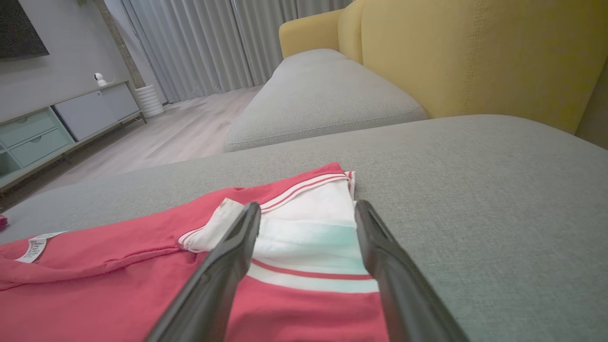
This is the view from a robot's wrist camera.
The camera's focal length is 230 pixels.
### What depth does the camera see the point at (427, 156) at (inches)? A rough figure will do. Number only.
11

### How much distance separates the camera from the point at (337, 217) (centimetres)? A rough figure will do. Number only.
20

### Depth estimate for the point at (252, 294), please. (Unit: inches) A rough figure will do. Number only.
6

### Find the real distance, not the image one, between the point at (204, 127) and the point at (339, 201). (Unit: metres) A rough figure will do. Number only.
2.16

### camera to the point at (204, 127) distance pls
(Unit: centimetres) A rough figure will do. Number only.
208

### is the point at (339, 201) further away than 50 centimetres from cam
No

